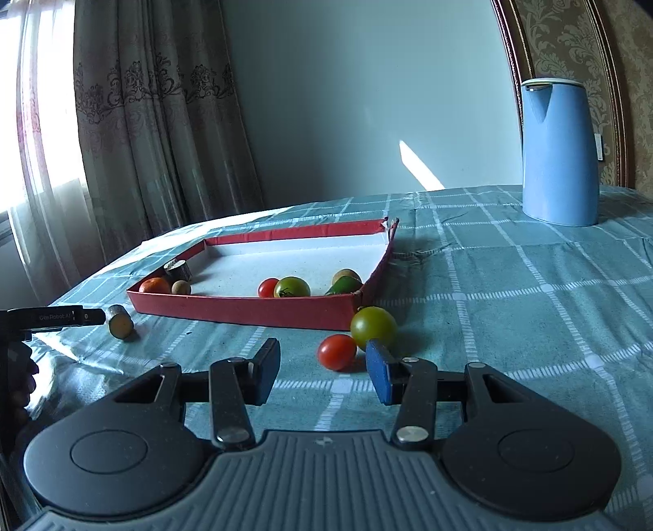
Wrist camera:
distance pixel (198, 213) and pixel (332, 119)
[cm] Around 68.3 cm.
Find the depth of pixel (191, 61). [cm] Around 107.6 cm.
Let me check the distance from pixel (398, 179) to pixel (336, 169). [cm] Around 28.0 cm.
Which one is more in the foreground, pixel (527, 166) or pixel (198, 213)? Pixel (527, 166).
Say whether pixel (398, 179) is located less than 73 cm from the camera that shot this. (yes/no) No.
